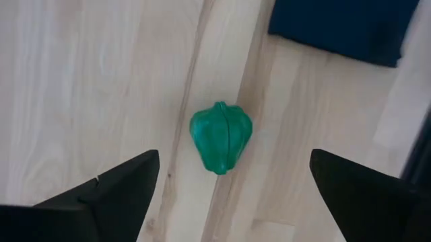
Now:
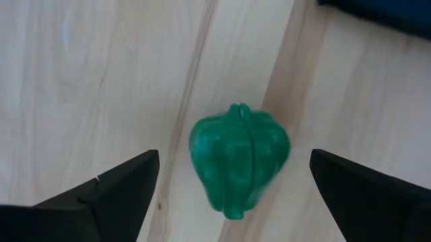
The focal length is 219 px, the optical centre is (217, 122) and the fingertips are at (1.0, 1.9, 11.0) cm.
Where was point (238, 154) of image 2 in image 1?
[219, 133]
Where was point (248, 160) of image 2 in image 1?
[227, 136]
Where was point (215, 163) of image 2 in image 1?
[207, 138]
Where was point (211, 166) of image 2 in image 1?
[204, 141]
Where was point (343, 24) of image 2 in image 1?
[287, 46]
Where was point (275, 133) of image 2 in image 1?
[242, 118]
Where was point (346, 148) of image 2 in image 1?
[295, 130]
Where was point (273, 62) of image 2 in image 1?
[242, 72]
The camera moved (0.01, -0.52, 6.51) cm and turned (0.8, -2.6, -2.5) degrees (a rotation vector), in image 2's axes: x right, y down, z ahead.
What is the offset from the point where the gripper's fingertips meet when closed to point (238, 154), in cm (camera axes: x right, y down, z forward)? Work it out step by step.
Match in image 1: (219, 133)
Lens distortion: small
With the camera's turn undone = (219, 133) rotated by (-0.8, 2.6, 2.5) degrees = (228, 136)
Parallax in y = 136 - 154 = -18 px
Pixels from centre = 136 - 122 = 14 px
Depth = (focal length * move down - pixels from centre * move ahead) / parallax = (219 * (-0.52) - 14 * 6.51) / (-18) = (-113.88 - 91.14) / (-18) = -205.02 / (-18) = 11.4 cm
Right of the camera = (x - centre x) * depth / focal length = (238 - 217) * 11.4 / 219 = 1.1 cm
Down from the camera = (y - centre y) * depth / focal length = (154 - 122) * 11.4 / 219 = 1.7 cm
Offset = (right, down, depth) - fingertips = (1.1, 1.7, 11.4) - (1.0, 1.9, 11.0) = (0.1, -0.2, 0.4) cm
If I closed now, would that point be between the fingertips? yes
